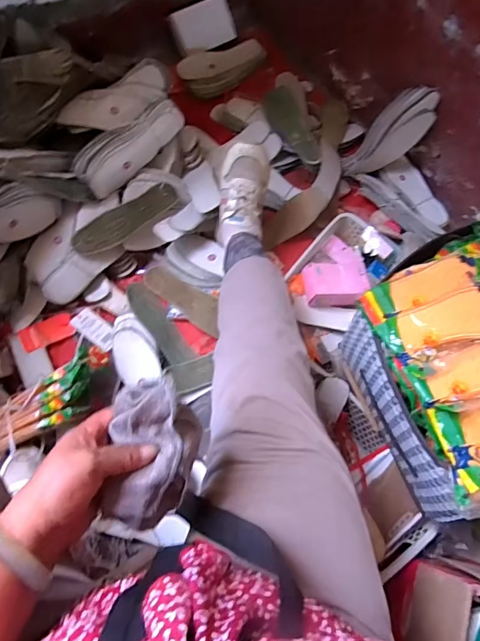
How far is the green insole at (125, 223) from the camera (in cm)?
83.5
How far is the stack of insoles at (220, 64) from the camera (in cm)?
108.0
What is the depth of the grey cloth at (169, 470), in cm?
38.2
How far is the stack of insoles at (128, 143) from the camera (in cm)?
85.6
